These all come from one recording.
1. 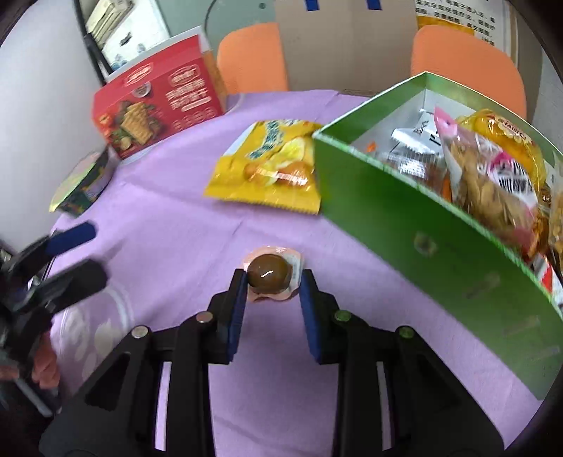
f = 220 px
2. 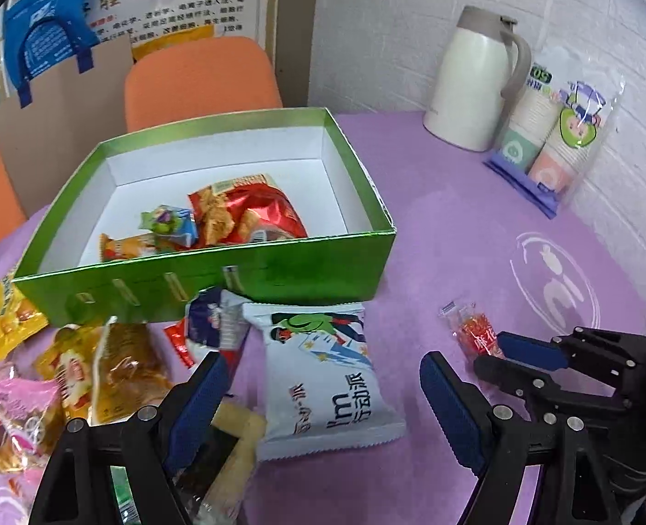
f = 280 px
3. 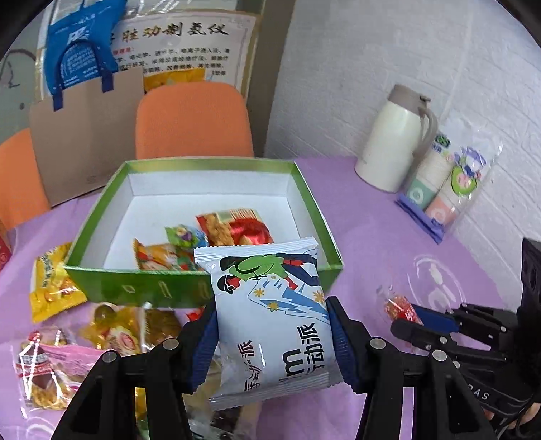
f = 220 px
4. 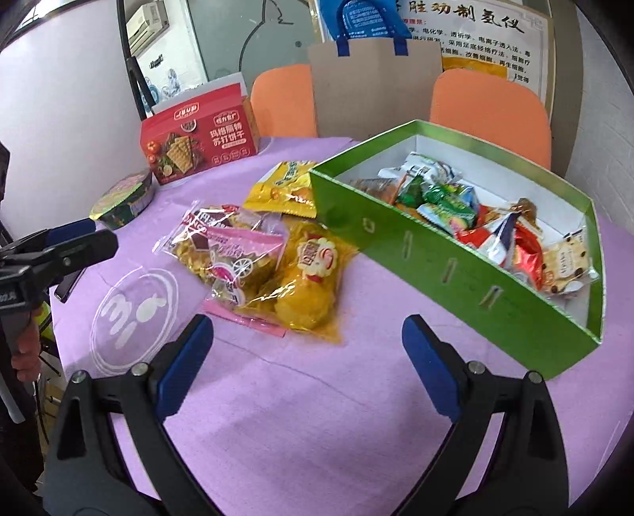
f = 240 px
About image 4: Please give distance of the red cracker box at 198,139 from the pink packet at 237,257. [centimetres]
34.8
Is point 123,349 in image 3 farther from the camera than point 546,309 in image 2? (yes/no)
no
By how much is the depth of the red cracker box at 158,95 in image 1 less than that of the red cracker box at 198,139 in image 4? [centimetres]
13.4
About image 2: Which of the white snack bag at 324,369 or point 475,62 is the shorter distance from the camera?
white snack bag at 324,369
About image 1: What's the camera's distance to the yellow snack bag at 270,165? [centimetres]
15.5
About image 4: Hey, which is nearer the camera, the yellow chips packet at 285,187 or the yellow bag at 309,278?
yellow bag
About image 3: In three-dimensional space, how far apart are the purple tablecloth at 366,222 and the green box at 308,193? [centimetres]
15.6
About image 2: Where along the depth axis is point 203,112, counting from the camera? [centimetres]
52.4
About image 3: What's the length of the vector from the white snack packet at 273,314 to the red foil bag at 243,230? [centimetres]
16.5
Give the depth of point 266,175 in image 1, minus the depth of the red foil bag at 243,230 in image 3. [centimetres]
-10.1
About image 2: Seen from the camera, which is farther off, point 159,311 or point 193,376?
point 159,311
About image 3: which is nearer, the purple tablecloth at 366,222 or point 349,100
purple tablecloth at 366,222
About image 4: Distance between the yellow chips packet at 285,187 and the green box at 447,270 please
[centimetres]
19.4
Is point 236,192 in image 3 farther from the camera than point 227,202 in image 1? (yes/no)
yes
